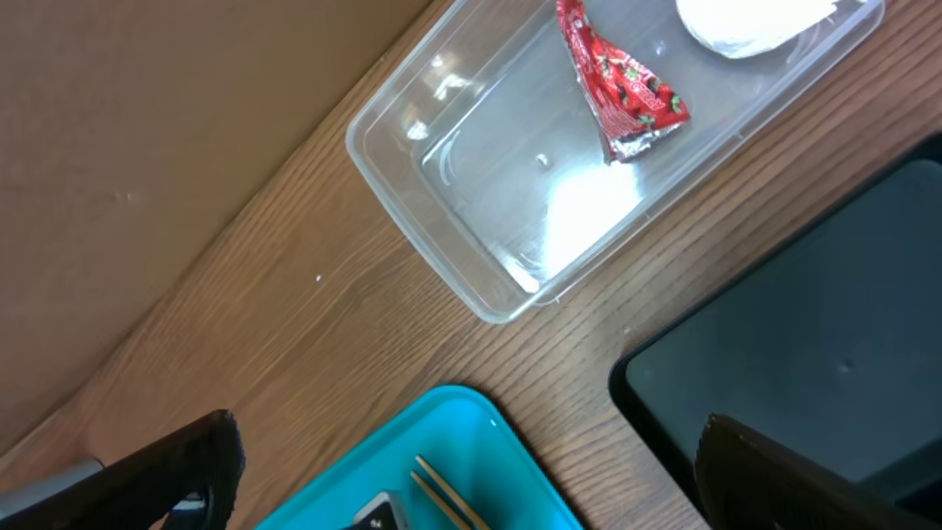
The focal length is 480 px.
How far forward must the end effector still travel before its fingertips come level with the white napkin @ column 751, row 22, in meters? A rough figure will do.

about 0.29 meters

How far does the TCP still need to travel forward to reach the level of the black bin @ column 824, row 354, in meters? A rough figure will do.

about 0.21 meters

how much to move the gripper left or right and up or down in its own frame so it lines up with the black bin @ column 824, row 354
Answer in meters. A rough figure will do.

right 0.25 meters; down 0.13 meters

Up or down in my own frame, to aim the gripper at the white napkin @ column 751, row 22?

up

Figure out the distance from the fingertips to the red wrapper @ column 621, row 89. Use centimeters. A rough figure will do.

about 34 centimeters

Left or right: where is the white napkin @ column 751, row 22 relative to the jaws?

right

